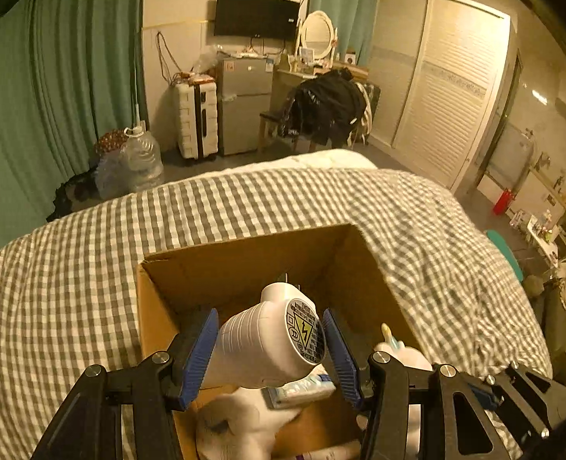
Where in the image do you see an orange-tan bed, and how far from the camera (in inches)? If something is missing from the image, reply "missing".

missing

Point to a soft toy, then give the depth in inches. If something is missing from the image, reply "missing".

column 236, row 432, 5 in

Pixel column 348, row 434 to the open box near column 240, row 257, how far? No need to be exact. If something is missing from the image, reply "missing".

About 8 in

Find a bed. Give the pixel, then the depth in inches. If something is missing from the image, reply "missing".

column 85, row 265, 9 in

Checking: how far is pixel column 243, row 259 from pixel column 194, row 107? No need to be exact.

About 61 in

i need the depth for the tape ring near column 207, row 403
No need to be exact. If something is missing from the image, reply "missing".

missing

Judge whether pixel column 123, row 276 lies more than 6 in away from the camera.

Yep

